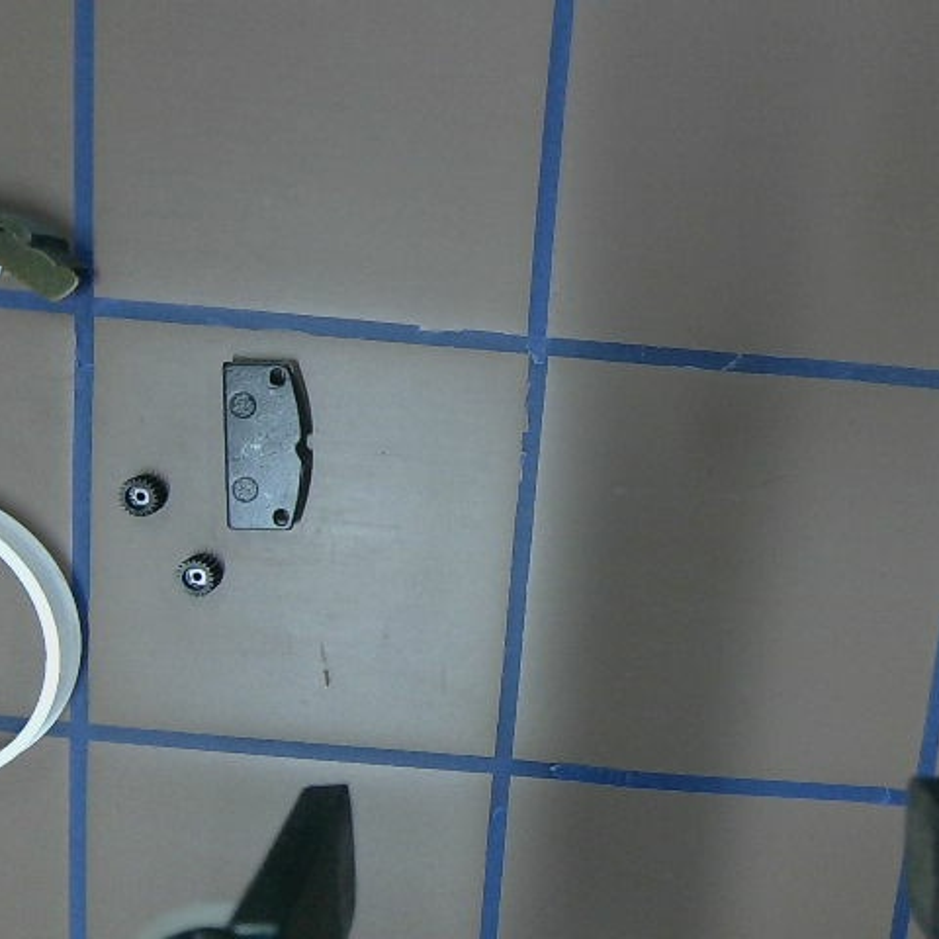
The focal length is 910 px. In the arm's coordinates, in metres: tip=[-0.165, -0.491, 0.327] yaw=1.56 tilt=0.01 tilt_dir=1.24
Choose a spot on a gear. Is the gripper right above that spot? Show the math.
Gear: pixel (145, 493)
Spot straight below the gripper: (576, 508)
Error right in the image ≈ -0.231 m
Error up in the image ≈ 0.013 m
Image right, in the arm's axes = (cos(yaw), sin(yaw)) = (cos(1.56), sin(1.56)) = (0.011, 1.000)
Image up, in the arm's axes = (-sin(yaw), cos(yaw)) = (-1.000, 0.011)
Move = error right × image right + error up × image up = -0.231 × (0.011, 1.000) + 0.013 × (-1.000, 0.011) = (-0.016, -0.231) m
New position = tip + move = (-0.165, -0.491) + (-0.016, -0.231) = (-0.181, -0.722) m
Length of the move = √((-0.016)² + (-0.231)²) = 0.232 m
Lined up (within 0.02 m)? 0.232 ≥ 0.02, so no
